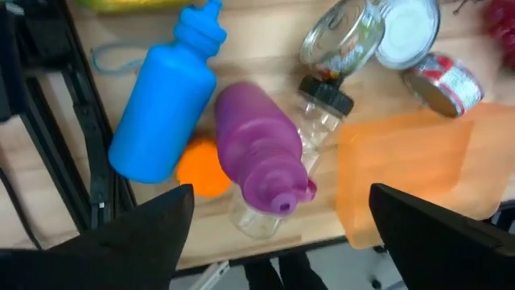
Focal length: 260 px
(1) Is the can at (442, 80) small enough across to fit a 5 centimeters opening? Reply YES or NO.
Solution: NO
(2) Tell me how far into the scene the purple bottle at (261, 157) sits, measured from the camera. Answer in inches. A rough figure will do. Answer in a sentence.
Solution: Looking through the camera, the purple bottle at (261, 157) is about 7 inches away.
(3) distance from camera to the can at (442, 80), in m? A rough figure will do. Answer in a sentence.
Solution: From the viewpoint of this photo, the can at (442, 80) is 0.30 meters away.
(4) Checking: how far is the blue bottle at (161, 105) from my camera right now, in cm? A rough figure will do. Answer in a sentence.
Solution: Measured from the camera, the blue bottle at (161, 105) is 25 centimeters away.
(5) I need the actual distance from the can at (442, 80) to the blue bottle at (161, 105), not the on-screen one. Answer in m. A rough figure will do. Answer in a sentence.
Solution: As the crow flies, the can at (442, 80) to the blue bottle at (161, 105) is 0.31 meters.
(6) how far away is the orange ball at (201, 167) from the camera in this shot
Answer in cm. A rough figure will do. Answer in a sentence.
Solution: Looking through the camera, the orange ball at (201, 167) is about 30 centimeters away.
